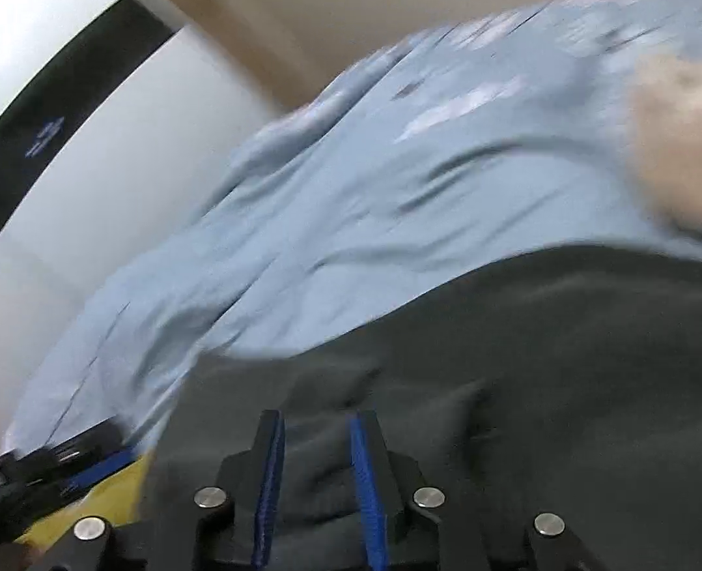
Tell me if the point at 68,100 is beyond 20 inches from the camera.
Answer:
Yes
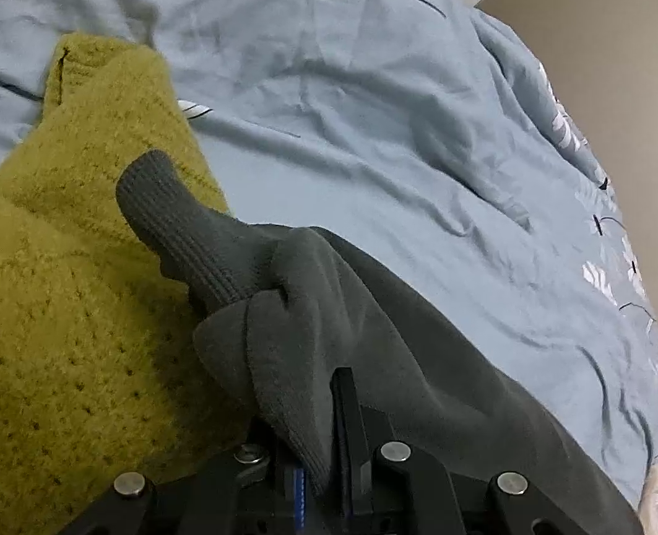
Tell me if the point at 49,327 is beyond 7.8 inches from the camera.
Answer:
No
